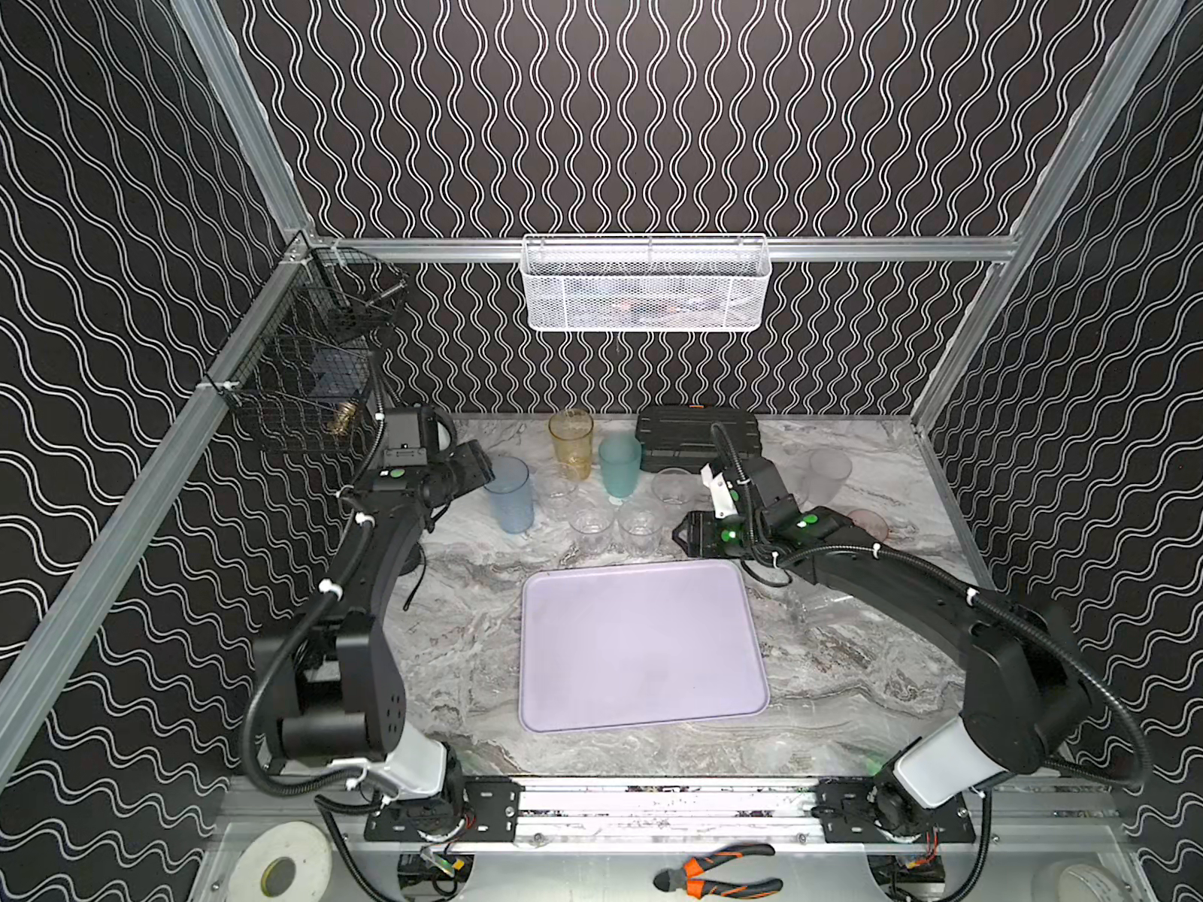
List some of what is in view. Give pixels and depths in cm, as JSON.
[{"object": "white tape roll", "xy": [300, 842], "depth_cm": 73.1}, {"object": "black wire basket", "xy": [301, 367], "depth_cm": 95.2}, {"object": "orange handled pliers", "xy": [689, 877], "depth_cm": 70.1}, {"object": "white wire basket", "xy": [627, 283], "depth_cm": 61.5}, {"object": "white round lid", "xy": [1071, 880], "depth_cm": 71.4}]
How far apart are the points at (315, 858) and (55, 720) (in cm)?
34.6
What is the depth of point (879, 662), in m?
0.894
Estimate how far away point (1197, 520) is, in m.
0.637
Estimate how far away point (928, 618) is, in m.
0.505
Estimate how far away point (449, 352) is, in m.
1.147
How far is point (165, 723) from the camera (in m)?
0.665
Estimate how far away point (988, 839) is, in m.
0.708
